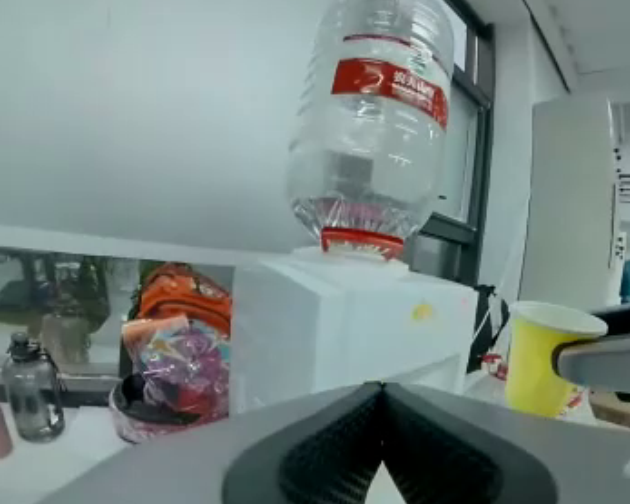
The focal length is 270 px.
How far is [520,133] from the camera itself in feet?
3.62

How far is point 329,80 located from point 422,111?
0.13 m

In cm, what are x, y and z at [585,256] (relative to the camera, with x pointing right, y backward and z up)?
(113.0, -80.8, -1.3)

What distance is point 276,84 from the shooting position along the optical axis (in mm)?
788

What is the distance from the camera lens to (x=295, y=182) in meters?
0.36

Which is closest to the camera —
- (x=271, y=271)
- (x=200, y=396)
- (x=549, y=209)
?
(x=271, y=271)

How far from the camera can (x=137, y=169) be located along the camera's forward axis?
650mm

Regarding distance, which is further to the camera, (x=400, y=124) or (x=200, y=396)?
(x=200, y=396)

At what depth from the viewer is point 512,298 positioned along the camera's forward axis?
3.480 ft

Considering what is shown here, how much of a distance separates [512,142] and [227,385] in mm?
1590

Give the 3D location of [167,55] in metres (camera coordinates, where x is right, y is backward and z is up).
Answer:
(-0.416, -0.631, 0.519)

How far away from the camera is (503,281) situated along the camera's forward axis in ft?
3.51

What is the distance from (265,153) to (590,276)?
1.34 m

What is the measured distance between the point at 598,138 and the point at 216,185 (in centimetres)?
154.3

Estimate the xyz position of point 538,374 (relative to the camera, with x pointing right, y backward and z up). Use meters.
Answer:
(0.138, -0.127, -0.080)

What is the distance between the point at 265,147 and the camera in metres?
0.80

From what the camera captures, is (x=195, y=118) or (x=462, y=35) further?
(x=462, y=35)

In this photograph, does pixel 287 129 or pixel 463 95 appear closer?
pixel 287 129

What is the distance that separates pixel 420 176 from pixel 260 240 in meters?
0.60

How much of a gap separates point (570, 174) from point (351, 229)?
1.28 meters

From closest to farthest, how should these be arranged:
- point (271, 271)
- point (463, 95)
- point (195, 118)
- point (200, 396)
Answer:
point (271, 271) < point (200, 396) < point (195, 118) < point (463, 95)

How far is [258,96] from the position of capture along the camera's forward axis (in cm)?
76.9

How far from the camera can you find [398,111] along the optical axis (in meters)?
0.30
